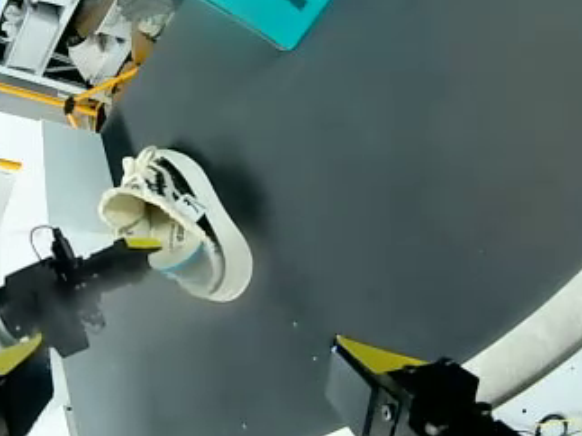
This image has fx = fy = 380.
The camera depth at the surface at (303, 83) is 40.1cm.
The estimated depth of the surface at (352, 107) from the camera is 35.9cm.
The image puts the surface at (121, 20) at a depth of 199.7cm.
